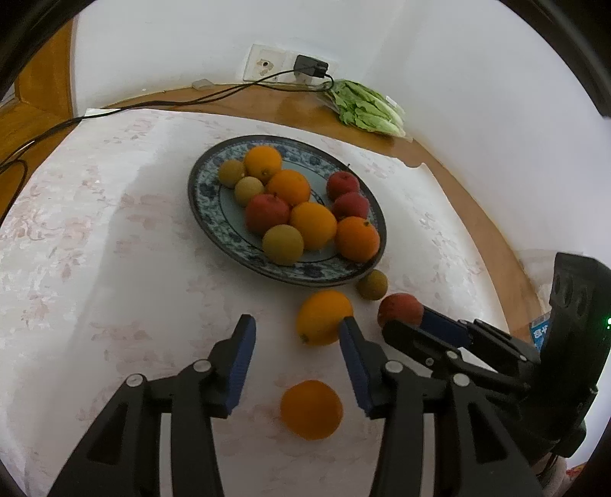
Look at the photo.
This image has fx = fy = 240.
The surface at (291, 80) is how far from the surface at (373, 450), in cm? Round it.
64 cm
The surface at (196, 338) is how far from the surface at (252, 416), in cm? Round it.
5 cm
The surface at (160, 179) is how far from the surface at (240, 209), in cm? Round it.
8 cm
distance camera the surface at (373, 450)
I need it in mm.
113 mm
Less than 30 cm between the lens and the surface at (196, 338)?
yes
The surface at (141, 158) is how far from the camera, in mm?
177 mm
